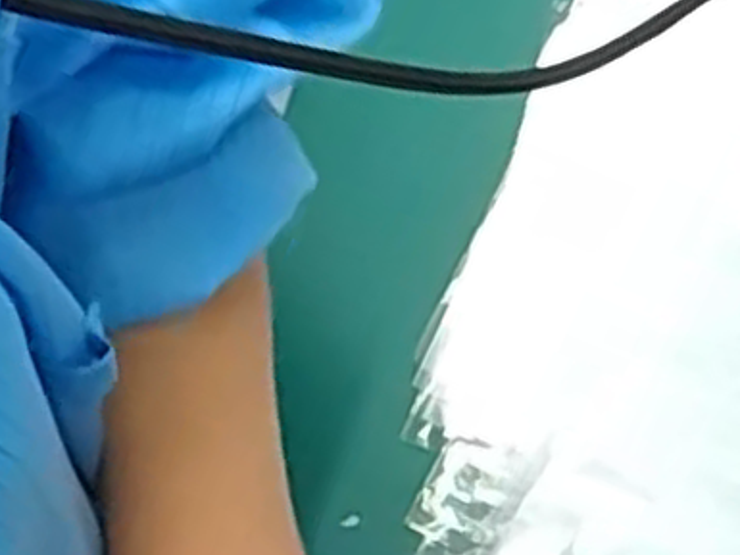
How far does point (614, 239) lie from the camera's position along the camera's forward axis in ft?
1.748

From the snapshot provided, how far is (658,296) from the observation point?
20.57 inches

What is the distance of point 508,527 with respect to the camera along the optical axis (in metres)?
0.496

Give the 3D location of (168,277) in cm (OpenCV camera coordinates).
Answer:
(-5.0, 0.0, 32.8)

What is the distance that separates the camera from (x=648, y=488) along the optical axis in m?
0.499

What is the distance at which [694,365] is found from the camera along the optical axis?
20.19 inches

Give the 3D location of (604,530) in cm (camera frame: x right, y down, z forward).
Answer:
(8.9, 9.6, 49.3)

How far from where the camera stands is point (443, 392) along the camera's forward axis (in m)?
0.518

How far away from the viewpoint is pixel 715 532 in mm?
488

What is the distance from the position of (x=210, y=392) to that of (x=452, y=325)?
0.203m

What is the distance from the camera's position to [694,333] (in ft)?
1.695

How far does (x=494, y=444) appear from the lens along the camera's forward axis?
20.05 inches

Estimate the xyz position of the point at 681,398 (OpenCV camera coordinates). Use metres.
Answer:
(0.123, 0.048, 0.510)
